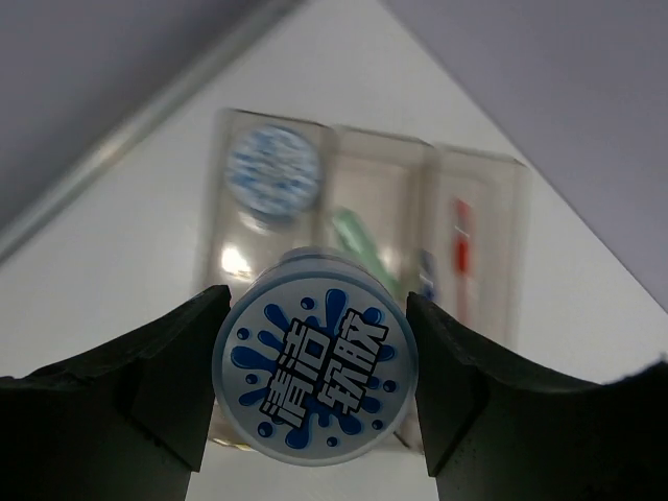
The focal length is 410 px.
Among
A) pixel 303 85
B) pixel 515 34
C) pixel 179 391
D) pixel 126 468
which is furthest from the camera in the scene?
pixel 303 85

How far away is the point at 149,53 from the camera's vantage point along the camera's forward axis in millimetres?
288

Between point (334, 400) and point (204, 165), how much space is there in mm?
277

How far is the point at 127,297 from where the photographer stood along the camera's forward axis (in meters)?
0.325

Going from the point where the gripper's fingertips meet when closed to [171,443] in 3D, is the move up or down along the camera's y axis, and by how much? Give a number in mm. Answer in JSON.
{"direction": "down", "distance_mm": 28}

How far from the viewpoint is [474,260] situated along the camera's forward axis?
1.213ft

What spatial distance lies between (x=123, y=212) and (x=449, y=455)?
0.317 metres

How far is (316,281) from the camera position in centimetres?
11.0

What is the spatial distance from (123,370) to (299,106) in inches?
12.42

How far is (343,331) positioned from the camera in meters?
0.110

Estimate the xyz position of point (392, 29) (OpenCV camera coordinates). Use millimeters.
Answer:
(54, -205, 371)

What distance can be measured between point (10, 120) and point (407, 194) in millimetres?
287

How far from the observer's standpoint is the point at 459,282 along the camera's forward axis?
0.366 meters

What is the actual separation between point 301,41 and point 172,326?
1.072 ft

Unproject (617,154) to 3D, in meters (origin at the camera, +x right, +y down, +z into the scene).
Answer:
(0.222, -0.078, 0.318)

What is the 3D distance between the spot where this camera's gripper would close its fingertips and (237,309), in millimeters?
45

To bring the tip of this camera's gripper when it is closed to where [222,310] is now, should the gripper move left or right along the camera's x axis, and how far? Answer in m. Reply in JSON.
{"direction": "left", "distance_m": 0.030}

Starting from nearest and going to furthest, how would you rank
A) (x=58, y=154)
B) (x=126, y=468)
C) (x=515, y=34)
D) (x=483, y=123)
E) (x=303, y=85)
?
(x=126, y=468) < (x=58, y=154) < (x=515, y=34) < (x=303, y=85) < (x=483, y=123)

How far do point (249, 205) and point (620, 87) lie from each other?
11.19 inches

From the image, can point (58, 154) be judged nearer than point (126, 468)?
No

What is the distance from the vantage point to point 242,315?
108 millimetres

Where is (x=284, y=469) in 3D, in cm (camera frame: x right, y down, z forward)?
(-4.1, 17.8, 33.6)

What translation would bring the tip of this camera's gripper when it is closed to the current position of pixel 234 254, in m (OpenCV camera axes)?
(-0.076, -0.017, 0.190)

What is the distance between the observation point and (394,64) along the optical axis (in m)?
0.369

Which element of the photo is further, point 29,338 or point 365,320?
point 29,338

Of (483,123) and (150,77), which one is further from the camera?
(483,123)

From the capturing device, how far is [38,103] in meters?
0.249
